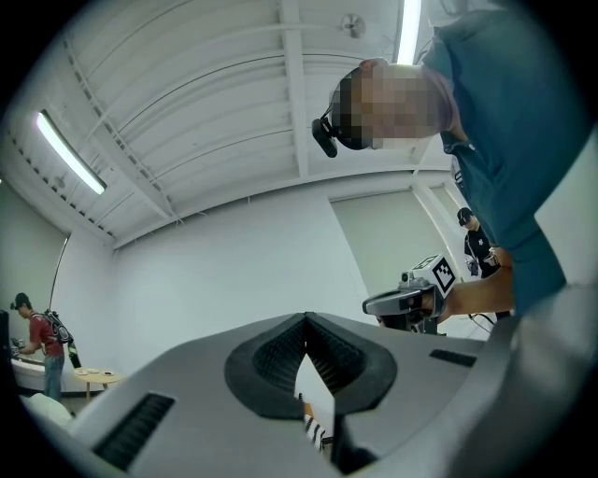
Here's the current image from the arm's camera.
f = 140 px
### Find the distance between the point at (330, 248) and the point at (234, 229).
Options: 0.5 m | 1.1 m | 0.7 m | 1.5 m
1.1 m

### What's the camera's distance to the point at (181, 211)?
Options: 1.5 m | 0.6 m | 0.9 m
1.5 m

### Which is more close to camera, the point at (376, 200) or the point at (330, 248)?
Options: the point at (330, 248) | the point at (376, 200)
the point at (330, 248)

